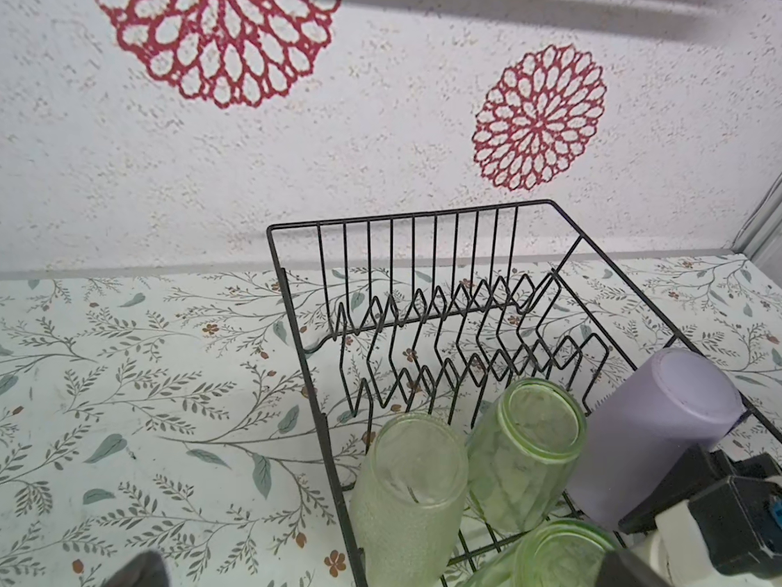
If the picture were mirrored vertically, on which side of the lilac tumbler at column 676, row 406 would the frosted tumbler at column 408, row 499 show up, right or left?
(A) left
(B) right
A
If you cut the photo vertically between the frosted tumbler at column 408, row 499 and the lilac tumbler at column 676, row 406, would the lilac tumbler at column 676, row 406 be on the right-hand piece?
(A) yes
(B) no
A
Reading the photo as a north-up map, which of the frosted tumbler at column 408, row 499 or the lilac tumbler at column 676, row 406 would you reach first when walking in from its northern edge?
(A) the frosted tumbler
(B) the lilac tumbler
B
